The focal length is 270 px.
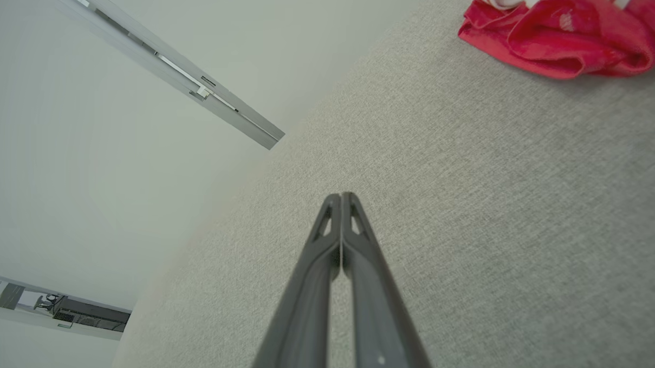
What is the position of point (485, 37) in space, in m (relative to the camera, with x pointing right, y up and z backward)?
(0.120, 0.112, -0.197)

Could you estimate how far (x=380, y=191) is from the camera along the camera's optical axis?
202 mm

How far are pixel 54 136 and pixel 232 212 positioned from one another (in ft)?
2.127

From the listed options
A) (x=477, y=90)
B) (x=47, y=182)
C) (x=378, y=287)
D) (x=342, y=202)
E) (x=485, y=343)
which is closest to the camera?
(x=378, y=287)

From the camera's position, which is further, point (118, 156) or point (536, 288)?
point (118, 156)

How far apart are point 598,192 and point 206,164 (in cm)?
83.8

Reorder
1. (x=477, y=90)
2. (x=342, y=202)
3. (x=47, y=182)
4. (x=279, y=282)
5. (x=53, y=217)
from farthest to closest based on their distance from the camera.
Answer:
(x=53, y=217)
(x=47, y=182)
(x=279, y=282)
(x=477, y=90)
(x=342, y=202)

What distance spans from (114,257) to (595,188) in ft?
4.097

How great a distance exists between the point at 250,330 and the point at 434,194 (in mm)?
190

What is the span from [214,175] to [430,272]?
0.791 meters

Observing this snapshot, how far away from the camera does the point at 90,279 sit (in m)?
0.997

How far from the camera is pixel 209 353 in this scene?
0.259m

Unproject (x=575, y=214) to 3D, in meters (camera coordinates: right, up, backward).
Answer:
(0.111, -0.014, -0.115)

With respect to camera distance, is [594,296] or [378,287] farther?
[594,296]

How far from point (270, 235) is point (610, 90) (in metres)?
0.274

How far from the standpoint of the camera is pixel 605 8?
0.381 feet

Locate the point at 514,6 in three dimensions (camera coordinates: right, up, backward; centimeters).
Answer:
(12.8, 12.2, -17.4)

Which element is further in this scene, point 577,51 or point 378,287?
point 577,51

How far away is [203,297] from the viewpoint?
32.3 centimetres

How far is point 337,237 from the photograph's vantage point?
0.264ft

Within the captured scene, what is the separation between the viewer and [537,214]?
0.412ft

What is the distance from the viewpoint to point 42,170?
715 millimetres

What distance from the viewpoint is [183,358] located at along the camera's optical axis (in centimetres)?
29.0
